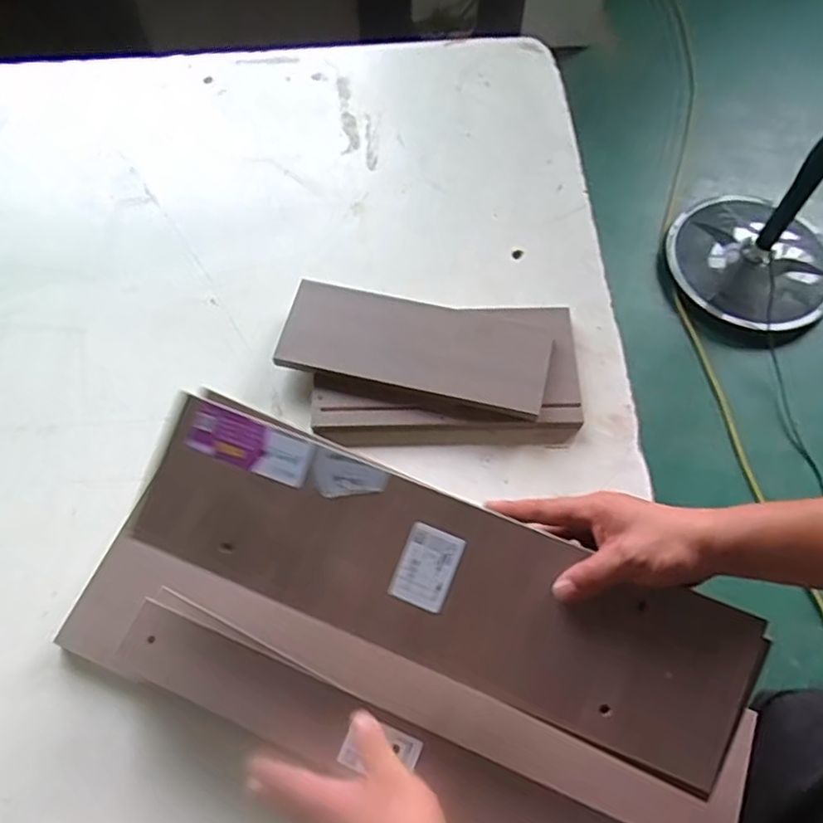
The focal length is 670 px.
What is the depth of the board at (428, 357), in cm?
77.3
